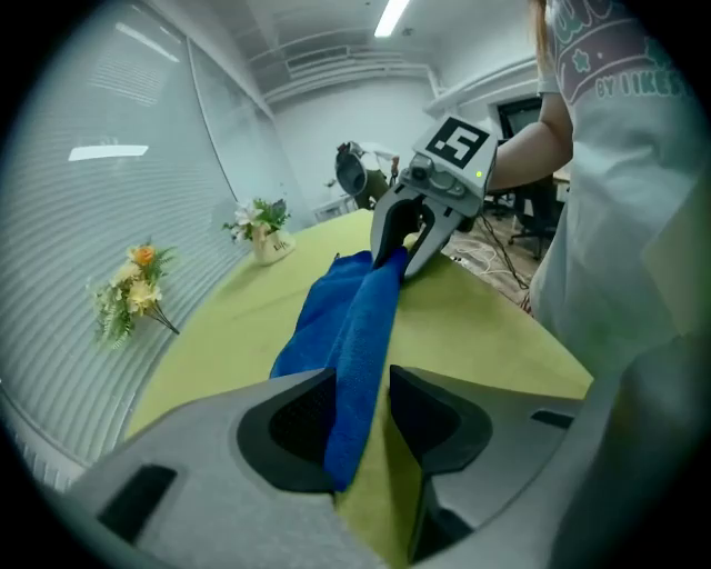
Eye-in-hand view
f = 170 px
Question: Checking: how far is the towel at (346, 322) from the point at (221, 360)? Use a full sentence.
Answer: The actual distance between the towel at (346, 322) and the point at (221, 360) is close to 18.9 cm.

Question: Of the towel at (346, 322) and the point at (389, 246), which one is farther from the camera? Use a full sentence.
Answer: Of the point at (389, 246) and the towel at (346, 322), the one with the larger depth is the point at (389, 246).

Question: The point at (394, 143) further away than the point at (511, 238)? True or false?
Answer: true

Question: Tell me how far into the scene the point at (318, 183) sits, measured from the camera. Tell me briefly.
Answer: The scene depth at the point at (318, 183) is 252.0 cm.

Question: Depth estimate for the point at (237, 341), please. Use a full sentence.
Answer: Looking through the camera, the point at (237, 341) is about 19.8 cm away.

